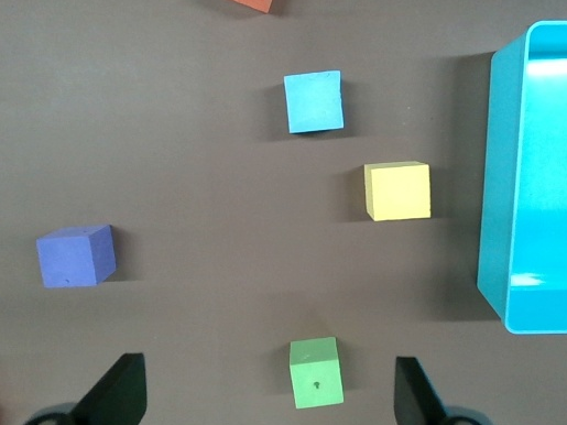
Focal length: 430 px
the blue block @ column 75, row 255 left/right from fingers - 0.25 m left.
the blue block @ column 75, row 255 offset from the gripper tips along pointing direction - 0.33 m.
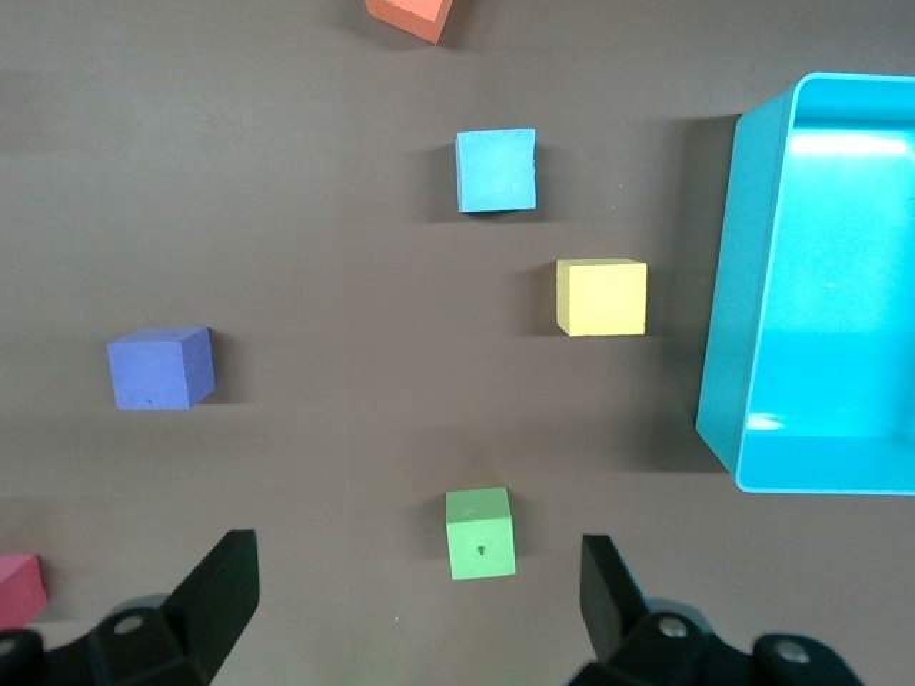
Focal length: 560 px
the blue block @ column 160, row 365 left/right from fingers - 0.24 m left.
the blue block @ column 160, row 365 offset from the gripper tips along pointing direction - 0.30 m.
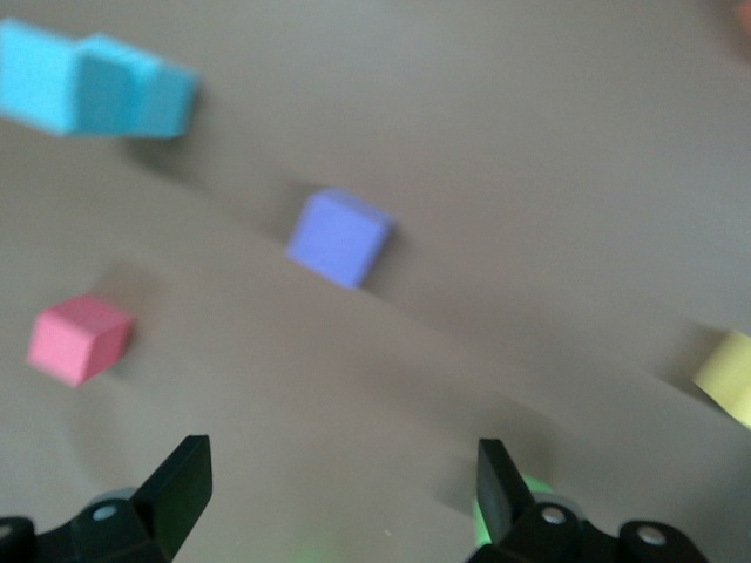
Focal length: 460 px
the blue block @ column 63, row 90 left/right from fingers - 0.21 m left.
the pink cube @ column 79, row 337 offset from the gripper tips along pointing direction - 0.27 m.
